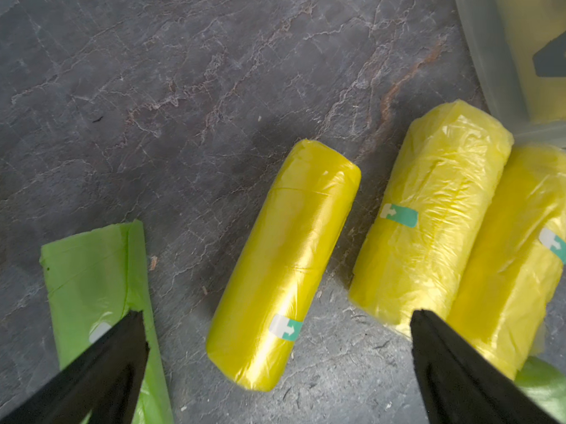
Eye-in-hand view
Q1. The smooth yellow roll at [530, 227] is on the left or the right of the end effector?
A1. Right

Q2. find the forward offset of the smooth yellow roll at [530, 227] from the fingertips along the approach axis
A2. Roughly 0.079 m

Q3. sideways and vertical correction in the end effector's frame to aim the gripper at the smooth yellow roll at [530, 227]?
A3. 0.158 m to the right and 0.020 m down

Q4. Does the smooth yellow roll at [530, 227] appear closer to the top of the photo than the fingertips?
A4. Yes

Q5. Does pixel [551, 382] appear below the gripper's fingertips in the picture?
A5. Yes

